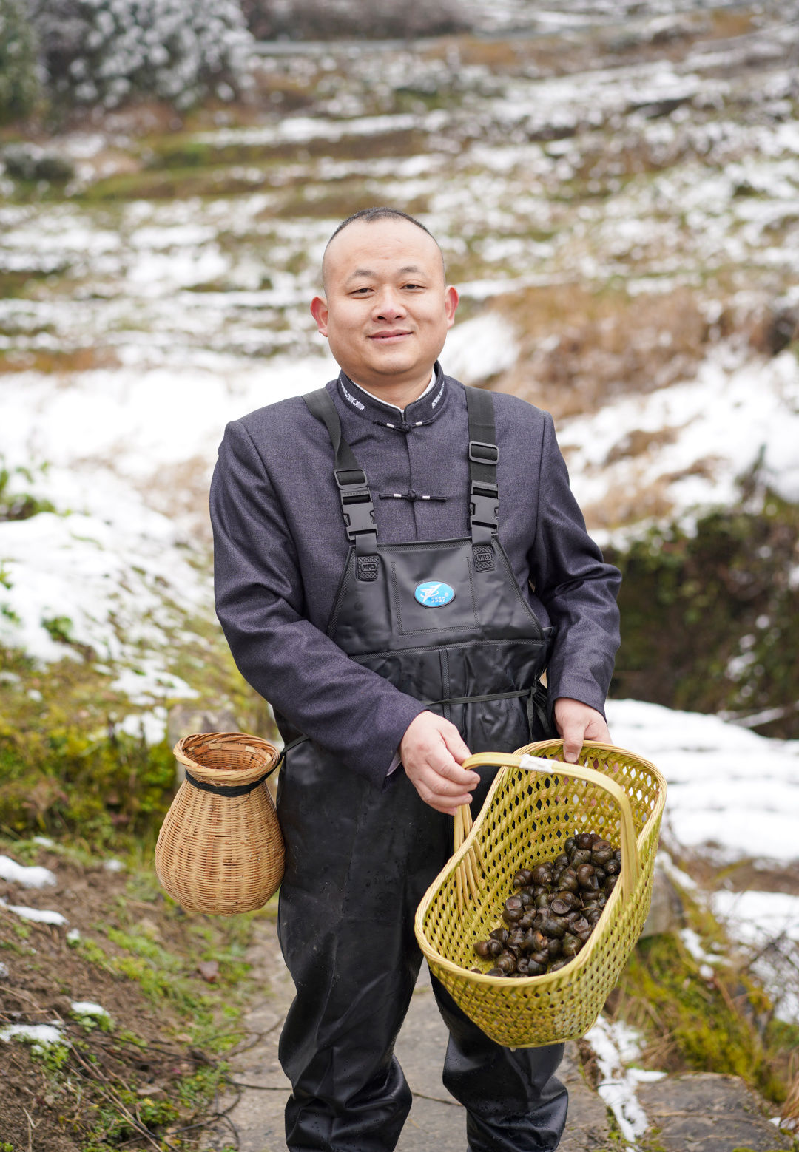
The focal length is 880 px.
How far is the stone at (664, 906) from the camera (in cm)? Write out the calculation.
Edges: (657, 866), (642, 938)
Physical size ≈ 25.3 cm
Size in pixels = sqrt((657 - 642)^2 + (938 - 866)^2) = 74 px
Distance = focal length * physical size / size in pixels = 880 * 25.3 / 74 = 300.9 cm
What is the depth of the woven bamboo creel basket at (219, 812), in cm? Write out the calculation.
Edges: (219, 732), (219, 914)
Physical size ≈ 37.8 cm
Size in pixels = 914 - 732 = 182 px
Distance = focal length * physical size / size in pixels = 880 * 37.8 / 182 = 182.8 cm
